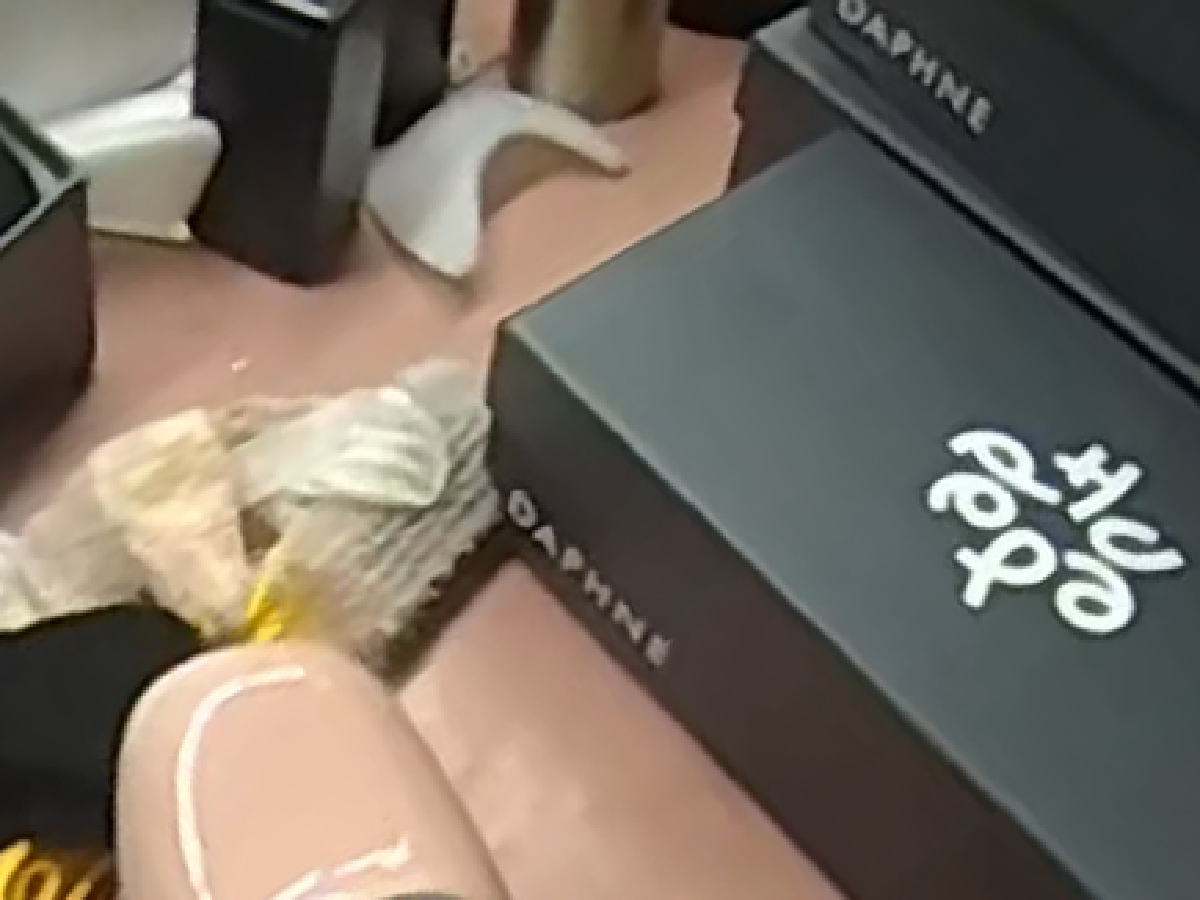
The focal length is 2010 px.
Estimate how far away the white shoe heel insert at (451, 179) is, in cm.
78.4
